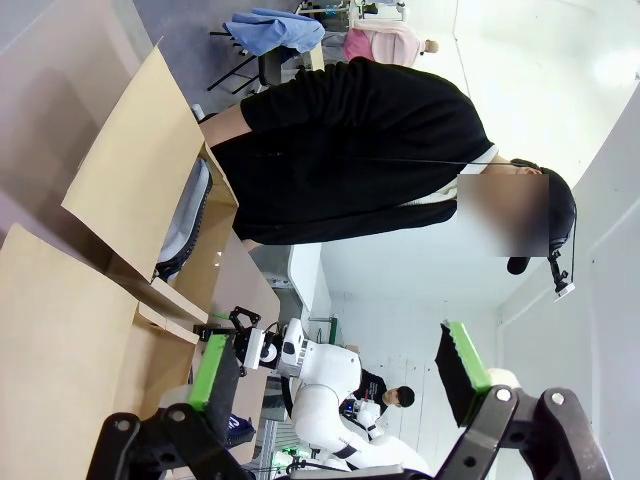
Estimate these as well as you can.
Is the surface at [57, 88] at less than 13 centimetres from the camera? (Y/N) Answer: N
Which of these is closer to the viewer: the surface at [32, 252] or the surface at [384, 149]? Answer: the surface at [32, 252]
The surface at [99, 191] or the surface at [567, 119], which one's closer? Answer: the surface at [99, 191]
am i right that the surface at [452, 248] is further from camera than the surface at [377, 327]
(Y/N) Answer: N
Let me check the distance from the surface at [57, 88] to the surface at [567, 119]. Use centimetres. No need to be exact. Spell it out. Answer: three hundred seventy-two centimetres
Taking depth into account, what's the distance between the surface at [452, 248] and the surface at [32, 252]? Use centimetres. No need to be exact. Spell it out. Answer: three hundred thirty-nine centimetres
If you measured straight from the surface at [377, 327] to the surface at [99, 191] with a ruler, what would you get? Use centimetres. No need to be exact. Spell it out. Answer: three hundred ninety-one centimetres
